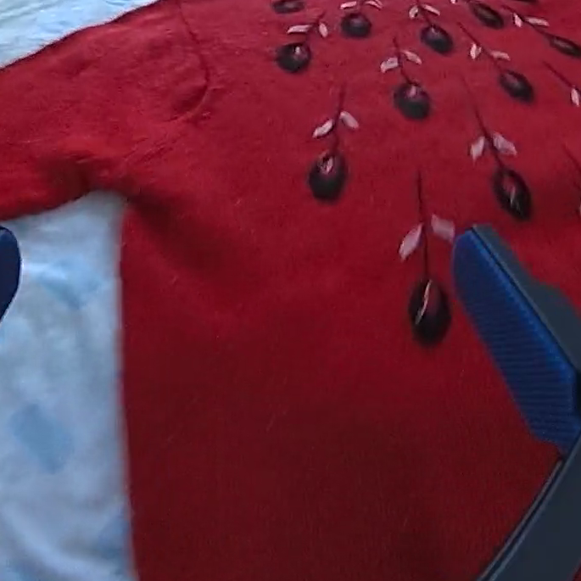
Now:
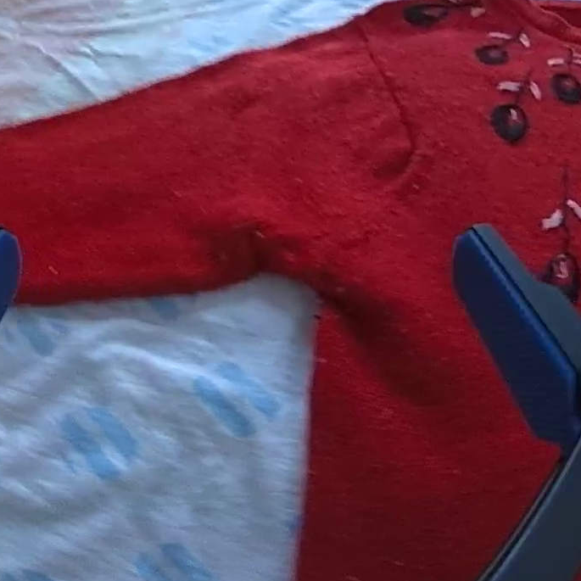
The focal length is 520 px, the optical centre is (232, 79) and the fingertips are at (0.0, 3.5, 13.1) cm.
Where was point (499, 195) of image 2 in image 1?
[276, 113]
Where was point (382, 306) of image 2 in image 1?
[168, 200]
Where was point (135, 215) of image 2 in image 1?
out of view
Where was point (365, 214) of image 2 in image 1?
[162, 136]
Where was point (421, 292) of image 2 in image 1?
[202, 187]
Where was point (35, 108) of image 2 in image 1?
out of view
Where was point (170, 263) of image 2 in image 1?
[20, 191]
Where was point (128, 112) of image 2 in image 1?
out of view
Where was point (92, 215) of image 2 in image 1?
out of view
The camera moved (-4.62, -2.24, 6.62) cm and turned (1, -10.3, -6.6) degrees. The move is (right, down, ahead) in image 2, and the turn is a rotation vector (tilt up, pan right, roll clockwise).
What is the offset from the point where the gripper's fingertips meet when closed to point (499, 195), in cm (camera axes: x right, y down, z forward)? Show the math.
Match in image 1: (276, 113)
Lens distortion: too large to triangulate
Depth ~ 19.9 cm
Right of the camera ~ 11.6 cm
Down from the camera ~ 5.0 cm
Offset = (right, down, depth) - fingertips = (11.6, 5.0, 19.9) - (0.0, 3.5, 13.1) = (11.6, 1.5, 6.8) cm
If I closed now, would that point be between the fingertips? no
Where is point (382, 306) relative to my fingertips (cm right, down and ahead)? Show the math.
Match in image 1: (168, 200)
Lens distortion: too large to triangulate
Depth ~ 16.4 cm
Right of the camera ~ 5.2 cm
Down from the camera ~ 8.0 cm
Offset = (right, down, depth) - fingertips = (5.2, 8.0, 16.4) - (0.0, 3.5, 13.1) = (5.2, 4.5, 3.3) cm
If I closed now, would that point be between the fingertips? no
